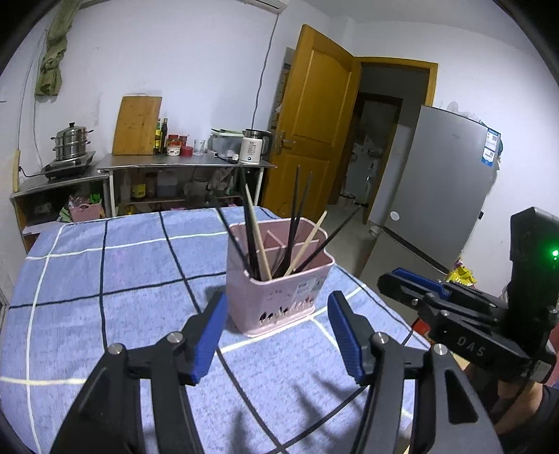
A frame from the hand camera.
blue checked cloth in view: True
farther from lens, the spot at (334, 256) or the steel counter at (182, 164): The spot at (334, 256)
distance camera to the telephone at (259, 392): Not found
